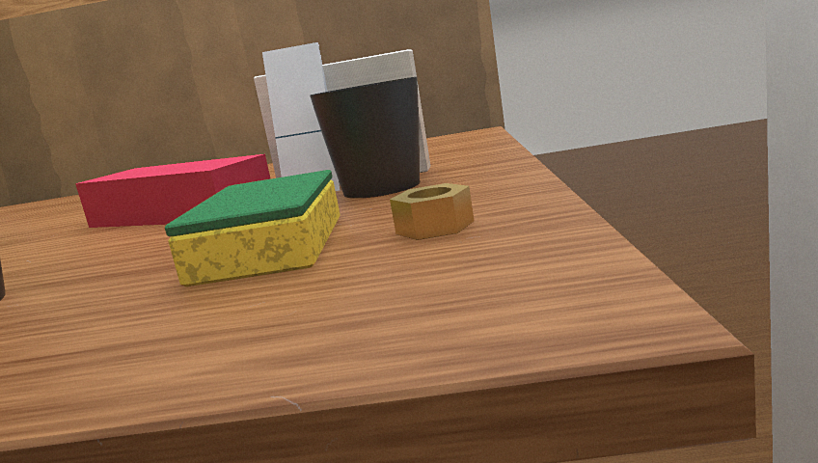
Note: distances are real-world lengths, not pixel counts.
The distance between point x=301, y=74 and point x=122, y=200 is 18.0 cm.
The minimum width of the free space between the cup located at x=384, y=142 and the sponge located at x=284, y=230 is 5.0 cm.
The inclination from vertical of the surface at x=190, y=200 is 0°.
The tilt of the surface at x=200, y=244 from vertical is 0°.
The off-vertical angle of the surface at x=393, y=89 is 6°.
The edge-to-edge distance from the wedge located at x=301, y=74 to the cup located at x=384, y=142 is 1.0 cm.
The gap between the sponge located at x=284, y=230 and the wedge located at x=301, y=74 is 10.4 cm.
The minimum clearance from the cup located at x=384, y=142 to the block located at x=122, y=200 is 5.8 cm.
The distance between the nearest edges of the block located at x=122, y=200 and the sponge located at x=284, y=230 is 5.6 cm.
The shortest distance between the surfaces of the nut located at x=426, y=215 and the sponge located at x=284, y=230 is 3.9 cm.
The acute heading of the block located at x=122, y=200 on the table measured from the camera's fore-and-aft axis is 60°.
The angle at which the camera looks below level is 15°.
